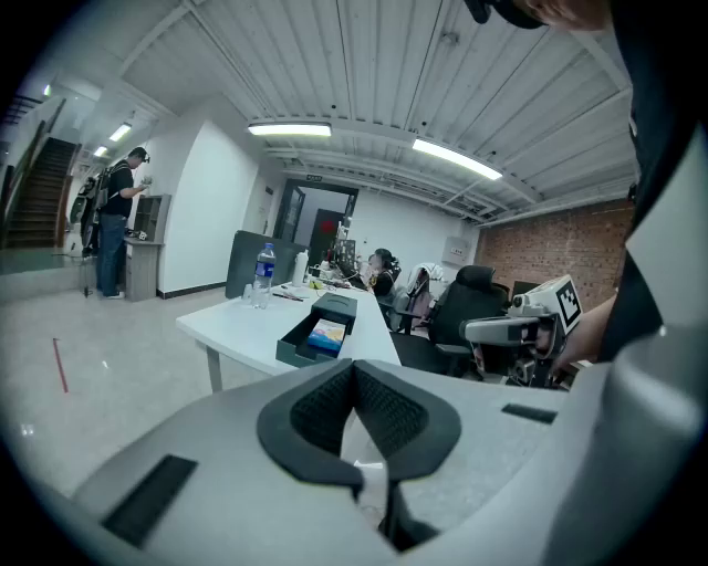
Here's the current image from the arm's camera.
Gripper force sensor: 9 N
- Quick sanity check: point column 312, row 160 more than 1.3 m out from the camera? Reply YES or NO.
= YES.
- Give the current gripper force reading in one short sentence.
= The gripper force sensor reads 9 N.
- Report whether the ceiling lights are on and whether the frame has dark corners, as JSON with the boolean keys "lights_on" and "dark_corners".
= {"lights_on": true, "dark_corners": true}
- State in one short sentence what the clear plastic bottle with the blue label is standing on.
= The bottle is standing on the white table.
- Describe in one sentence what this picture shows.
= A fisheye view past a gripper's dark jaws shows an office with a white table, office chairs, a brick wall and several people.
